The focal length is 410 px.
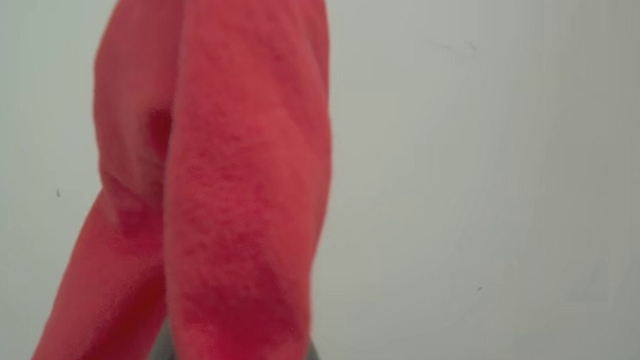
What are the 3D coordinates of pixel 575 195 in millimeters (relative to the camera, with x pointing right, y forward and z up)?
(335, 596, -22)

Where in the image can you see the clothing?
(224,153)

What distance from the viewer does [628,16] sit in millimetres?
581

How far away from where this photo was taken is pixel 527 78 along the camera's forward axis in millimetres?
547

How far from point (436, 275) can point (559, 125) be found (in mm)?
252

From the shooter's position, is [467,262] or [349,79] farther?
[467,262]

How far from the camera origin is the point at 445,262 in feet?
1.715

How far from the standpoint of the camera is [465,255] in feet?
1.750

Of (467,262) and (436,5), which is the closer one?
(436,5)

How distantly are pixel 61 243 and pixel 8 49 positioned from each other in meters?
0.199

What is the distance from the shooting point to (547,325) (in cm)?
59.4

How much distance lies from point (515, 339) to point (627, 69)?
0.380 m

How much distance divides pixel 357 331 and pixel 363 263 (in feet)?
0.291

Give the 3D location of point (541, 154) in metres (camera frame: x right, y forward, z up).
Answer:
(0.277, 0.571, 0.031)

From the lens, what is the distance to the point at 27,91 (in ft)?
1.140

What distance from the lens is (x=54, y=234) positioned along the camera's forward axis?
14.59 inches

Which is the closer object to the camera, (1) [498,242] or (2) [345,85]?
(2) [345,85]

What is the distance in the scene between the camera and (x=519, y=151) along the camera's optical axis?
559 millimetres
